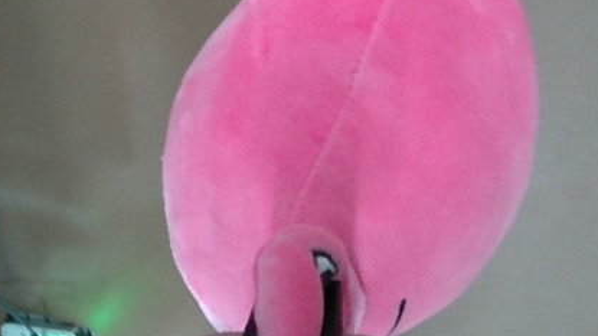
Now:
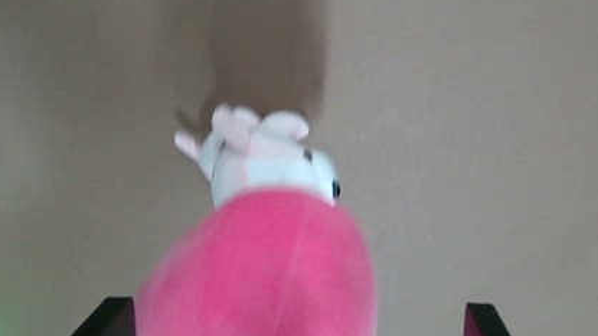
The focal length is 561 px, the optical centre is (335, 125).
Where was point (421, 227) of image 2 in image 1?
[531, 276]
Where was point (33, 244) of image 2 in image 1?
[161, 233]
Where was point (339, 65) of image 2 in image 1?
hidden
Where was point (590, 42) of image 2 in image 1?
out of view
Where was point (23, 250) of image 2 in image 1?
[152, 237]
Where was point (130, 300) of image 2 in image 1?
on the gripper
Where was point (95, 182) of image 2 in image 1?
hidden
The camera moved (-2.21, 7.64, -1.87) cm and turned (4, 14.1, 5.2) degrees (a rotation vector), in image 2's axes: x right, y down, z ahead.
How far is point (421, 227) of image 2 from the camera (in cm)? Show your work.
Same point in image 1: (531, 276)
Lens distortion: small
Without the rotation = (531, 276) rotated by (-4, -14.1, -5.2) degrees = (402, 297)
Disparity in y = 297 - 227 = 70 px
Pixels from centre = 297 - 125 = 172 px
Depth = (focal length * move down - pixels from centre * move ahead) / disparity = (561 * 7.64 - 172 * (-1.87)) / 70 = (4286.04 - (-321.64)) / 70 = 4607.68 / 70 = 65.8 cm
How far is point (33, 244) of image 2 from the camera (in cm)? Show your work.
Same point in image 1: (161, 233)
Lens distortion: small
Without the rotation = (161, 233) rotated by (-4, -14.1, -5.2) degrees = (3, 314)
Disparity in y = 314 - 244 = 70 px
Pixels from centre = 314 - 125 = 189 px
Depth = (focal length * move down - pixels from centre * move ahead) / disparity = (561 * 7.64 - 189 * (-1.87)) / 70 = (4286.04 - (-353.43)) / 70 = 4639.47 / 70 = 66.3 cm
